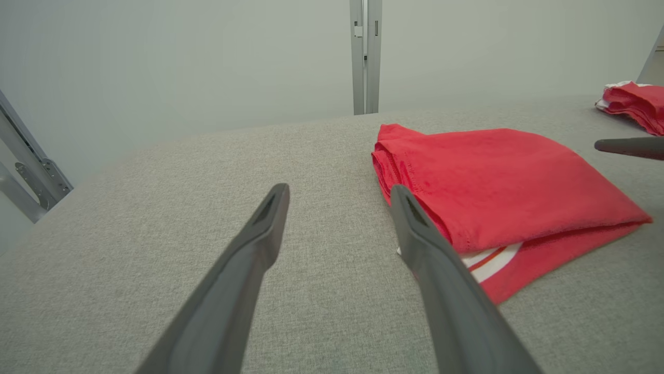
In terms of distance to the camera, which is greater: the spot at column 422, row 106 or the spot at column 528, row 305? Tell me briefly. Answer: Probably the spot at column 422, row 106.
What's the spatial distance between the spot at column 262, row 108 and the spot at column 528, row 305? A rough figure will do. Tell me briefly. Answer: Around 74 centimetres, point to point.
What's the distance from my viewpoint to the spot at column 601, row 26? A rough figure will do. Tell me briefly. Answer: It's about 71 centimetres away.
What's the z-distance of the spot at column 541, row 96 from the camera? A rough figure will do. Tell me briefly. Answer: Roughly 82 centimetres from the viewpoint.
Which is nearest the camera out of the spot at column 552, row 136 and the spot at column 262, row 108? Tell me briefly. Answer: It's the spot at column 552, row 136.
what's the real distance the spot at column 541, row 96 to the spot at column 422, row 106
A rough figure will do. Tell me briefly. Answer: 42 centimetres or so.
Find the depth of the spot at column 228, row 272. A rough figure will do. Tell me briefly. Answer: 7 centimetres or so.
